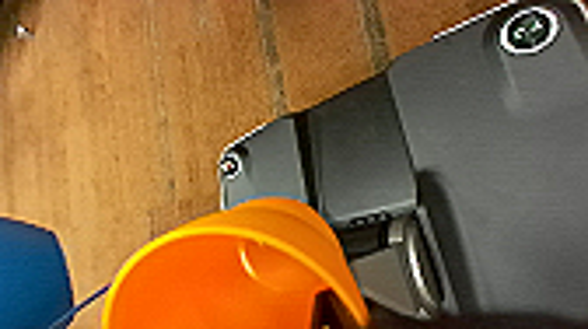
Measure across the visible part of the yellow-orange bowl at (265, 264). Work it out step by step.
Real size ≈ 8.6 cm
Edges: (127, 264), (344, 264)
Size in the image = 344 - 127 = 217 px
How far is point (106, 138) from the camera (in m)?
1.540
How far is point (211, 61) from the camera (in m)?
1.166
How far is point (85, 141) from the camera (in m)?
1.661
